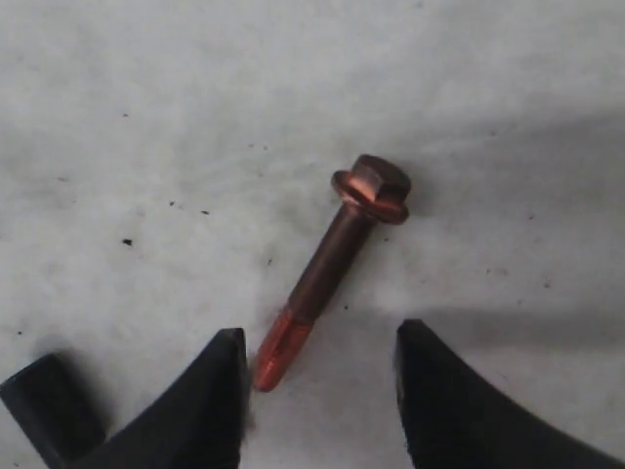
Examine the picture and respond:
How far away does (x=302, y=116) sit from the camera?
0.12m

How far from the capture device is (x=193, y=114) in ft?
0.41

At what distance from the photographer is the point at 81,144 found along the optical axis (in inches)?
5.27

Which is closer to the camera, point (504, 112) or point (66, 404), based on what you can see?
point (504, 112)

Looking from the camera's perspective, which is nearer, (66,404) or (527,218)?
(527,218)

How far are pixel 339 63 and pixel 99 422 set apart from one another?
0.13m

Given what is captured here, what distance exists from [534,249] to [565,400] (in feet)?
0.13

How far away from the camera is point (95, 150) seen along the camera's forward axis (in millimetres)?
133

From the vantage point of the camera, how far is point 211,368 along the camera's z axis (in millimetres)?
95

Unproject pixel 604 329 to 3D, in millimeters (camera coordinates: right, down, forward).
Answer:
(66, 27, 112)

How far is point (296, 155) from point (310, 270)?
1.14 inches

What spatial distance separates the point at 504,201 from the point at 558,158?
0.046 feet

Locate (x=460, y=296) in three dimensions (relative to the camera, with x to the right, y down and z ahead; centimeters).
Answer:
(3.5, 2.0, 11.7)

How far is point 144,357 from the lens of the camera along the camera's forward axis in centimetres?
14.4

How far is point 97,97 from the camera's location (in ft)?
0.43

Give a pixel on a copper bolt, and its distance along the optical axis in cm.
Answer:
[332, 265], 11.7 cm

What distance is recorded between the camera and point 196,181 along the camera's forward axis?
127 mm
